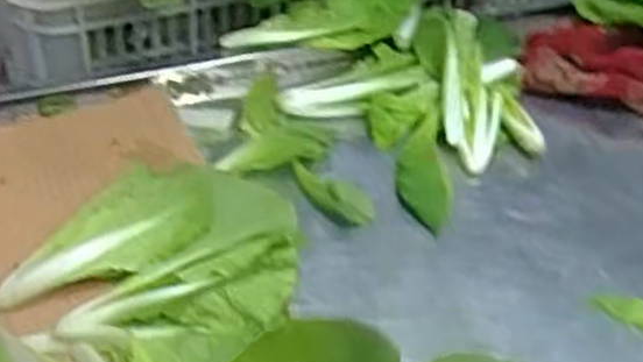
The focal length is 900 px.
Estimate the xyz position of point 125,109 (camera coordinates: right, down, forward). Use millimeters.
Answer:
(-160, -57, 737)

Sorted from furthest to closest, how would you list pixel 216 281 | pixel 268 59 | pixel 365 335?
pixel 268 59 → pixel 216 281 → pixel 365 335

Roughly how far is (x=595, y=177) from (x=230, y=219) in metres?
0.31

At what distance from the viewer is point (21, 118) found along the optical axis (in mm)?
711

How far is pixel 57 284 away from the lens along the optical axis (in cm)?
58.8

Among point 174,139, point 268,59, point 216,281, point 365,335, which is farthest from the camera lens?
point 268,59

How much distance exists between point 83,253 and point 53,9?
0.834ft

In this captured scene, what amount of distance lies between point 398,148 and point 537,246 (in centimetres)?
14.1

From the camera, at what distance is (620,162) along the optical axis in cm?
74.6

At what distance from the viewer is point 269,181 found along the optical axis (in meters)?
0.68

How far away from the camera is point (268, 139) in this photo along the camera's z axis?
730mm

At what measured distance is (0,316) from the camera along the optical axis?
1.870 ft

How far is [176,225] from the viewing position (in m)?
0.62

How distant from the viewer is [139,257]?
23.49 inches

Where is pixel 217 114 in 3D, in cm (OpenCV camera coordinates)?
(-8.7, -5.4, 75.1)

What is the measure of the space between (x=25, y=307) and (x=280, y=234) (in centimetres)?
17.3

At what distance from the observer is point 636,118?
77.7 centimetres

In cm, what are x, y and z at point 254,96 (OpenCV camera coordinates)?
(-5.7, -7.1, 76.7)

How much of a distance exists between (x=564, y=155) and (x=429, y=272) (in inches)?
7.39

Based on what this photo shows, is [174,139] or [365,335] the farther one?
[174,139]

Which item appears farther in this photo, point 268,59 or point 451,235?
point 268,59

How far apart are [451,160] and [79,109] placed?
30.2 cm
